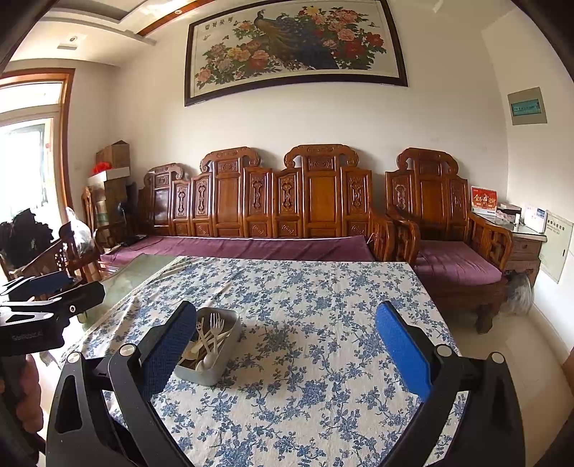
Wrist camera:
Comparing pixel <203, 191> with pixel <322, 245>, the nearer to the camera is pixel <322, 245>.
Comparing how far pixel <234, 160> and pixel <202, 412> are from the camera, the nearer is pixel <202, 412>.
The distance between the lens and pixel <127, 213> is 1.61 metres.
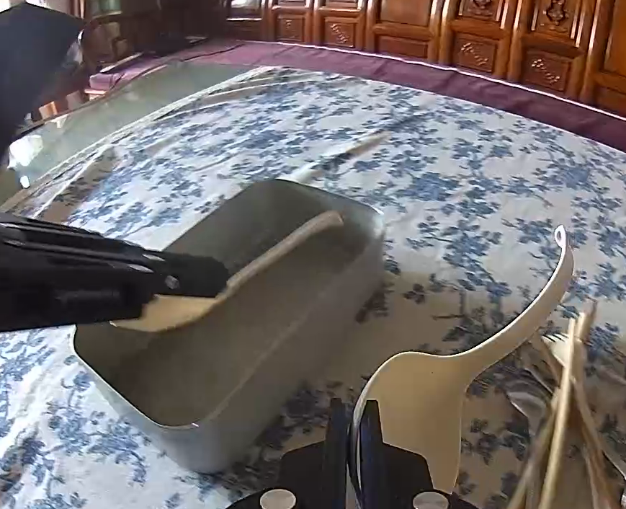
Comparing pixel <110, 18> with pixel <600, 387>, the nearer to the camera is pixel <600, 387>.
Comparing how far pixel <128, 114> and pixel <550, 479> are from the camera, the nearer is pixel <550, 479>.
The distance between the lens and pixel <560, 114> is 0.90 metres.
